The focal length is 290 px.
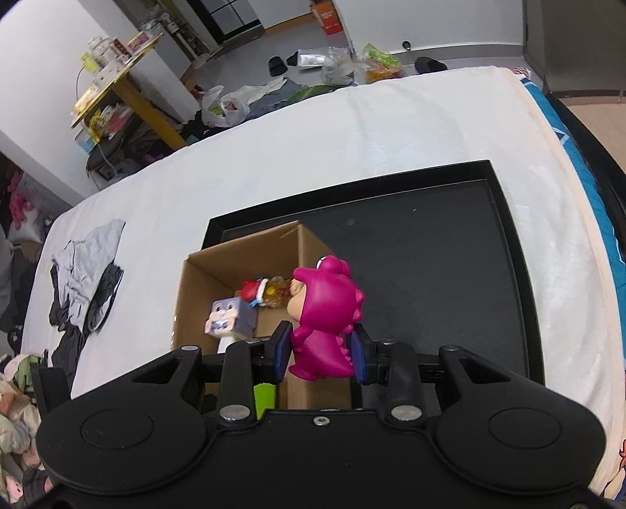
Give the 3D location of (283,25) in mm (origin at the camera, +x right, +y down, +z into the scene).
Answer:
(-339, -2034, 1939)

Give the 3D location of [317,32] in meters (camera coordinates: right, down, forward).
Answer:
(-0.037, -1.722, 1.746)

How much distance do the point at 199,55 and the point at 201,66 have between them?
0.815 ft

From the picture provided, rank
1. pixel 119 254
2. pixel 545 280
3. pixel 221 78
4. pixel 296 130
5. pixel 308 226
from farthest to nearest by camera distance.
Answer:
1. pixel 221 78
2. pixel 119 254
3. pixel 296 130
4. pixel 308 226
5. pixel 545 280

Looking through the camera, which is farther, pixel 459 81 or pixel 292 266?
pixel 459 81

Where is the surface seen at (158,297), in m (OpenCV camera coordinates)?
(-0.294, 0.071, 0.466)

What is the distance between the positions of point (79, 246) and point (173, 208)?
1.189 feet

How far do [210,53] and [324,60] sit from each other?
6.812 feet

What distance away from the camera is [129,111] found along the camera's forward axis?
121.3cm

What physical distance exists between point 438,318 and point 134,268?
1.928 feet

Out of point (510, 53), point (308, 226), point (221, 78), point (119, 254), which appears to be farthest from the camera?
point (221, 78)

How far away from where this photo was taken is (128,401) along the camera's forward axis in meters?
0.05

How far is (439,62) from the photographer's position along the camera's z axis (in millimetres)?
1031

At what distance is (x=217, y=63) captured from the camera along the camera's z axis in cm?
220.5

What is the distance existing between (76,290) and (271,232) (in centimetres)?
61.4

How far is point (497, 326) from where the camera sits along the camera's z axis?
0.26 m

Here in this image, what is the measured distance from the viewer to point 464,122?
38.0 centimetres

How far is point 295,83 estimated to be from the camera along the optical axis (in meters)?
1.44

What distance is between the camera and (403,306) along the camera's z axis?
309 millimetres

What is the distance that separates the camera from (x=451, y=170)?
331 millimetres

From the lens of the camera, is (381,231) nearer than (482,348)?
No

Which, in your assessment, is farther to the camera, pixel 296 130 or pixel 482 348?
pixel 296 130

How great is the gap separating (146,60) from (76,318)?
158.5 centimetres
